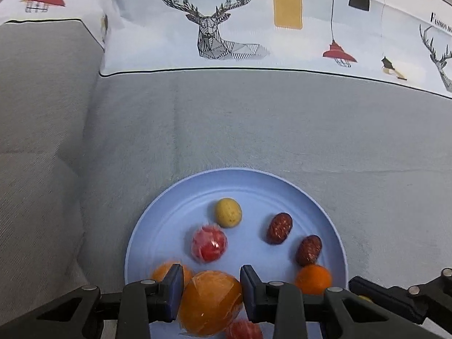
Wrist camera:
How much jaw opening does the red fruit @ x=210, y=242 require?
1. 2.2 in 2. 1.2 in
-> 2
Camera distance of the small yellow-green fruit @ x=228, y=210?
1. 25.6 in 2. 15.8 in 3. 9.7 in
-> 3
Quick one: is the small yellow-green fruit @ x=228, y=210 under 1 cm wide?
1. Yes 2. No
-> 2
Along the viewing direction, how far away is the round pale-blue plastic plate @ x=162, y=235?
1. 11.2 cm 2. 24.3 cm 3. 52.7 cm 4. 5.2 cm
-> 2
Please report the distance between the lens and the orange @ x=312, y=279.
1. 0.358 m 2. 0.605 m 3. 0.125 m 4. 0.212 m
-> 4
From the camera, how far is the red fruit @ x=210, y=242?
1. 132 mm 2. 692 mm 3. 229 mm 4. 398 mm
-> 3
